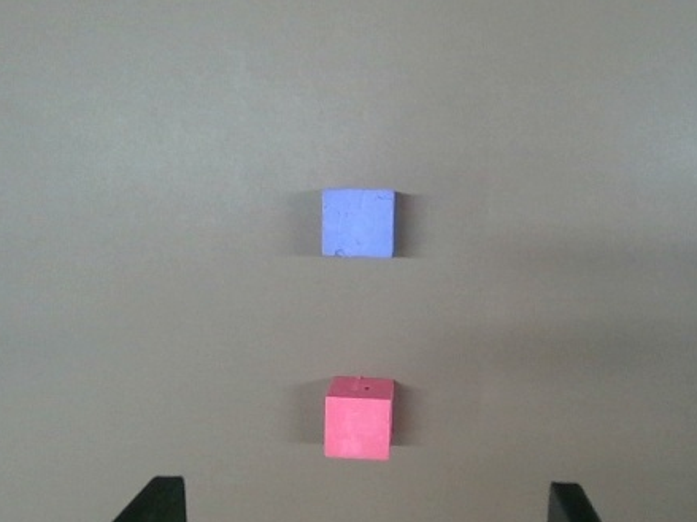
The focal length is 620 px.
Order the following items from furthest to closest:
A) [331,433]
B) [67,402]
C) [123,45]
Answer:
[67,402], [123,45], [331,433]

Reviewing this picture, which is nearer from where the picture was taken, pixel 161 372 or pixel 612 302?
pixel 612 302

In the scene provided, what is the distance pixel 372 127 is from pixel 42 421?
1.484 feet

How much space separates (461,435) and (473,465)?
0.116 ft

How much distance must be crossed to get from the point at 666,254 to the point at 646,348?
0.094 m

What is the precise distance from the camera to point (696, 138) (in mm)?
553

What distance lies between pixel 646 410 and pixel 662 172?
0.236 meters

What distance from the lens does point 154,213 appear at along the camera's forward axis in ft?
2.030

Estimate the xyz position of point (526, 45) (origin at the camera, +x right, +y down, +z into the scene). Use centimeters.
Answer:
(16.4, -19.9, 56.1)

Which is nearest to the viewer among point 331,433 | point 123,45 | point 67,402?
point 331,433

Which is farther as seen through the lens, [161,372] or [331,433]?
[161,372]

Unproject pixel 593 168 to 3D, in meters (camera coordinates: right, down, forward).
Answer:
(0.232, -0.088, 0.567)

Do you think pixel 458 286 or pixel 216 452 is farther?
pixel 216 452

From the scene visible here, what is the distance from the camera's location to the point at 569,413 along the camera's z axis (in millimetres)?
595

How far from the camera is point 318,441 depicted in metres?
0.628

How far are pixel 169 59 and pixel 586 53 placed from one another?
0.389m

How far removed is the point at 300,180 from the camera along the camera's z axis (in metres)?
0.599

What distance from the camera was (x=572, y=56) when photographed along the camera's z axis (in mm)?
557

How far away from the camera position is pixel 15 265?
641 millimetres

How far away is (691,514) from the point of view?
59.3 cm

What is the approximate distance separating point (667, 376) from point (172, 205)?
516mm

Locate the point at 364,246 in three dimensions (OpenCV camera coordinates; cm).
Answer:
(1.5, -1.2, 54.0)

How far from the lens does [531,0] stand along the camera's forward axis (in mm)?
556
